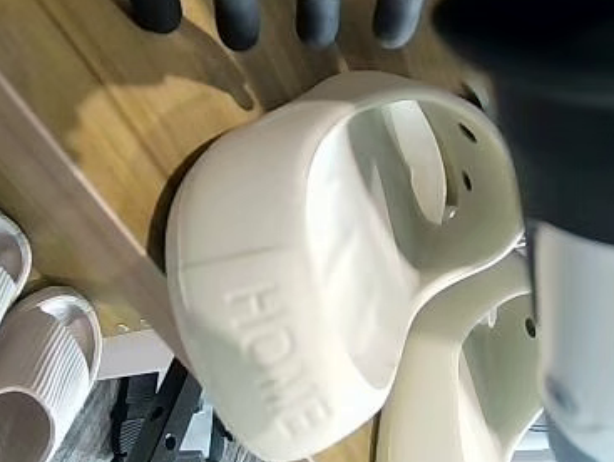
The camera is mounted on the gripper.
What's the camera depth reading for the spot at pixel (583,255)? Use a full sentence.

The distance from the camera to the spot at pixel (583,255) comes out to 74 mm.

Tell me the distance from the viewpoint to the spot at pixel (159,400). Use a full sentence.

The range from the camera to the spot at pixel (159,400) is 397 mm.

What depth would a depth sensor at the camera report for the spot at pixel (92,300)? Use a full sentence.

Measured from the camera, the spot at pixel (92,300) is 498 mm away.

